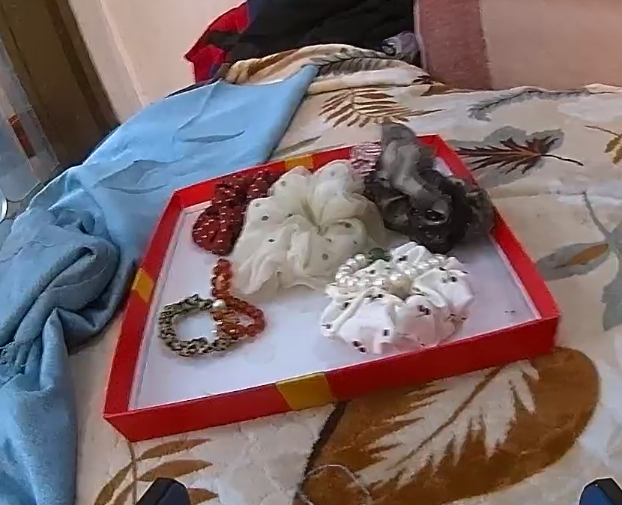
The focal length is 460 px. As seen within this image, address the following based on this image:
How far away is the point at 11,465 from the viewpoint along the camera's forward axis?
25.0cm

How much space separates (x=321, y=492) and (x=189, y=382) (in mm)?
118

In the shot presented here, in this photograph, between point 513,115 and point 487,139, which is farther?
point 513,115

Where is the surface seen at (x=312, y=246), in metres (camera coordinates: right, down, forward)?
(0.001, -0.004, 0.308)

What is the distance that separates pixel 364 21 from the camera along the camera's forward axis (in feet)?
2.44

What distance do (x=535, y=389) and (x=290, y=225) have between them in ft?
0.62

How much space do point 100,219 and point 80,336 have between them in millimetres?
161

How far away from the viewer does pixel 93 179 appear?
53.9cm

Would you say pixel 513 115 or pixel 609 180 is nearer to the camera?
pixel 609 180

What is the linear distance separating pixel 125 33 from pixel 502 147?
1119 mm

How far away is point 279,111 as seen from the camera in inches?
23.74

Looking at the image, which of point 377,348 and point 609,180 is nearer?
point 377,348

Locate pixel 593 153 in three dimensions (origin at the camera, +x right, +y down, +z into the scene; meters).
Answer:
(0.275, -0.113, 0.396)

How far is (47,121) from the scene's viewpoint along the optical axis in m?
1.00

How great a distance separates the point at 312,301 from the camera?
0.30 m

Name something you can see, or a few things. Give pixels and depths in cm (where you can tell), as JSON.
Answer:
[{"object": "shallow red tray", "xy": [315, 391], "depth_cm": 23.0}, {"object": "green-gold bracelet", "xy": [188, 331]}, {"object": "orange-red bead bracelet", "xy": [233, 309]}, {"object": "cream scrunchie", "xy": [308, 222], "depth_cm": 32.4}, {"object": "light blue cloth", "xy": [38, 297], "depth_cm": 31.9}, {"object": "grey-black scrunchie", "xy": [428, 200], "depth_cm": 28.5}]

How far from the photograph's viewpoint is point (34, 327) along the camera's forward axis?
31.5 centimetres

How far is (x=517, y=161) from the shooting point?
0.41 m
